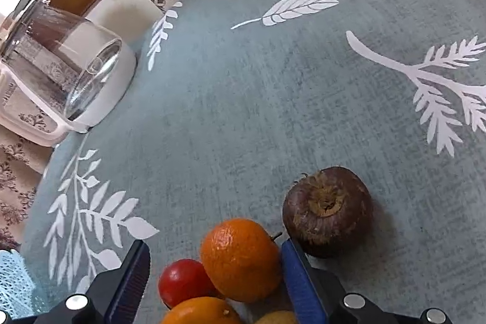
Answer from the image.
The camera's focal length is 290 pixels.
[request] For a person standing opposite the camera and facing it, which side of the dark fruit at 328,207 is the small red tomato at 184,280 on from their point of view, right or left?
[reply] Right.
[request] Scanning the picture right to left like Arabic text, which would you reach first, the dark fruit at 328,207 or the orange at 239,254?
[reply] The dark fruit.
